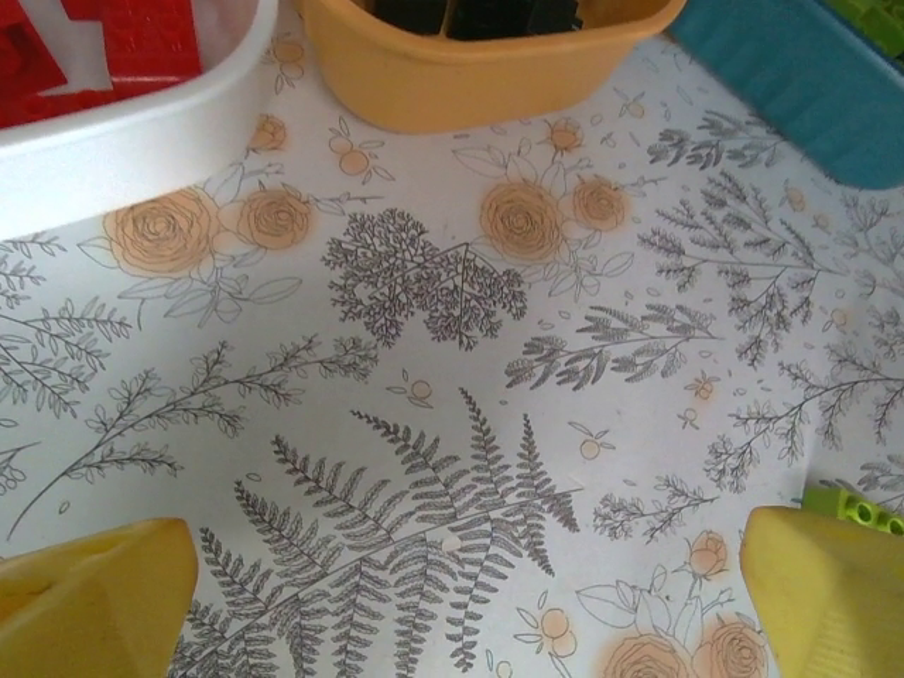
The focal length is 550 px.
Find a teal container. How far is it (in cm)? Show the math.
Location: (793, 71)
Opposite edges: (769, 123), (851, 27)
Size in the image = √((851 − 769)² + (123 − 27)²) = 126 px
Actual size ≈ 6.1 cm
Distance = focal length × actual size ÷ size in the image = 550 × 6.1 ÷ 126 = 26.6 cm
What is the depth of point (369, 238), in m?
0.228
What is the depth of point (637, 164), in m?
0.274
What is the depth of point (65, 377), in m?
0.186
